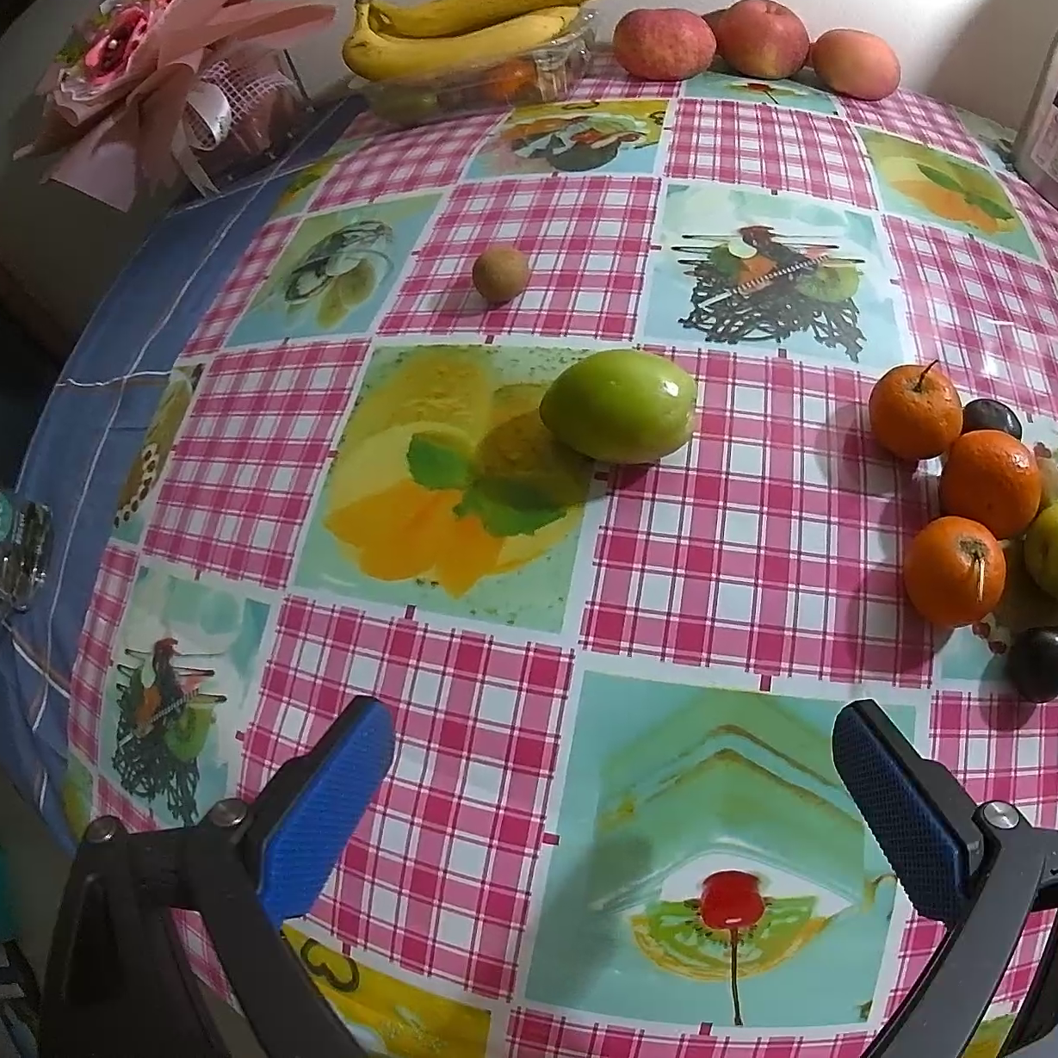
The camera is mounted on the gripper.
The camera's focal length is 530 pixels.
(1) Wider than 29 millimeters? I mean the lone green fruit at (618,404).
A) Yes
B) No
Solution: A) Yes
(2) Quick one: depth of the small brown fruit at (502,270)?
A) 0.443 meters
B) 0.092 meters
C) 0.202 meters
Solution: C) 0.202 meters
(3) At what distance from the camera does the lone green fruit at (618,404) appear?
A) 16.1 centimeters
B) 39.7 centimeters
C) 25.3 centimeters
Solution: A) 16.1 centimeters
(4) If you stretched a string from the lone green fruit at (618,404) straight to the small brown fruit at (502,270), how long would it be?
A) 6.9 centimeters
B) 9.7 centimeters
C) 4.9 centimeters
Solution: B) 9.7 centimeters
